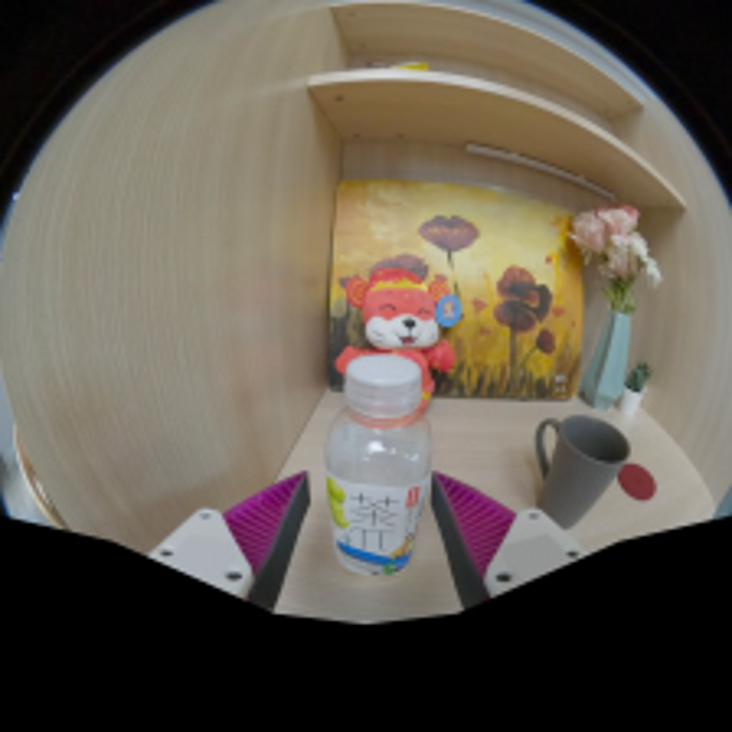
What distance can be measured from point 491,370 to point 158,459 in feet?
1.634

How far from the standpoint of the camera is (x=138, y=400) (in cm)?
11.5

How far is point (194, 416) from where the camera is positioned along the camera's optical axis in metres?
0.166

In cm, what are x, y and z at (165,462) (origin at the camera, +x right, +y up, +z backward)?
(-12.2, -5.9, -13.3)

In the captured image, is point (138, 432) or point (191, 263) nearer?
point (138, 432)

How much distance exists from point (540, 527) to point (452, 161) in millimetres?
613

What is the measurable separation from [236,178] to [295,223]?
14.2 cm

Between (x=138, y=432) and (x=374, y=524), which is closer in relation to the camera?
(x=138, y=432)

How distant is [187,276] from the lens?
0.148 m

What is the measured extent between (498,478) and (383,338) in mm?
239

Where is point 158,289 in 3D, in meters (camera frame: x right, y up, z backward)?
(-0.117, 0.042, -0.124)

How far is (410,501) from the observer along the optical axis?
0.485 feet

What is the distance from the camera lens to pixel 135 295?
0.107m

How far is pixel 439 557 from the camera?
0.209 meters

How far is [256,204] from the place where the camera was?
0.214 metres

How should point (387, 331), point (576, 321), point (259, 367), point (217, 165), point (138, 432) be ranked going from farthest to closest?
point (576, 321), point (387, 331), point (259, 367), point (217, 165), point (138, 432)

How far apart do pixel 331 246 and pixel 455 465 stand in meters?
0.412

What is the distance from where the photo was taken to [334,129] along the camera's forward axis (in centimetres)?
38.7

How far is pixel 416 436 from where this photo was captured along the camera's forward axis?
147 mm

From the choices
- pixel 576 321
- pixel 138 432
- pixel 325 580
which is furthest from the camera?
pixel 576 321

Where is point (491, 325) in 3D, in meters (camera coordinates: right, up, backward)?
(0.221, 0.071, -0.469)

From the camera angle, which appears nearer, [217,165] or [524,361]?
[217,165]

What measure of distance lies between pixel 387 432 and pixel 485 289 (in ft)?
1.352
